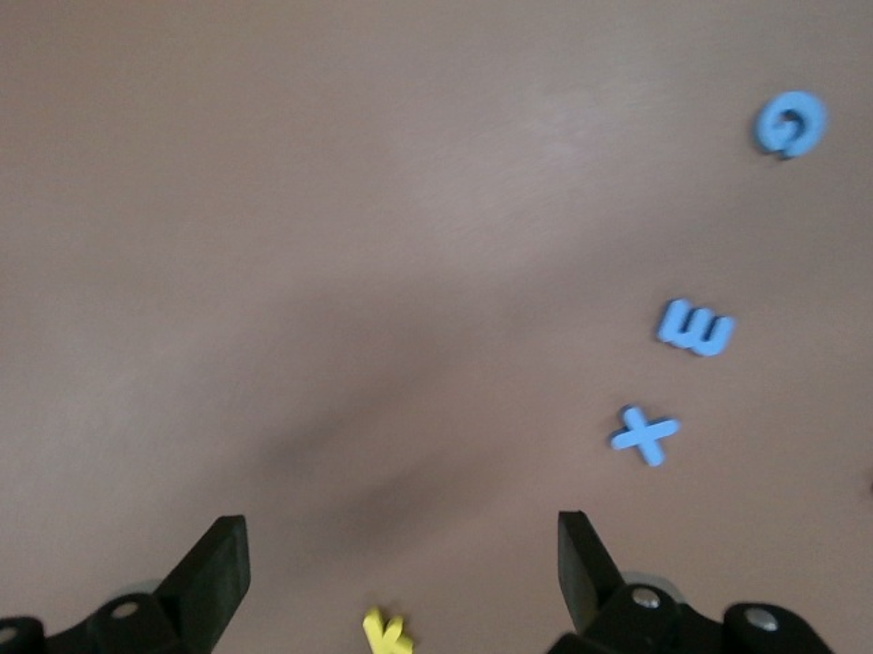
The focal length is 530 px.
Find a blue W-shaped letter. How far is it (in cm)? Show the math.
Position in the image: (689, 327)
Edges: (664, 317), (728, 342)
Size in pixels = √((728 − 664)² + (342 − 317)²) = 69 px
Real size ≈ 3.8 cm
Depth = focal length × real size ÷ size in pixels = 530 × 3.8 ÷ 69 = 29.2 cm
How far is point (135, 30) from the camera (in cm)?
27.1
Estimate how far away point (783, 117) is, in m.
0.275
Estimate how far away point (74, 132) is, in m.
0.279
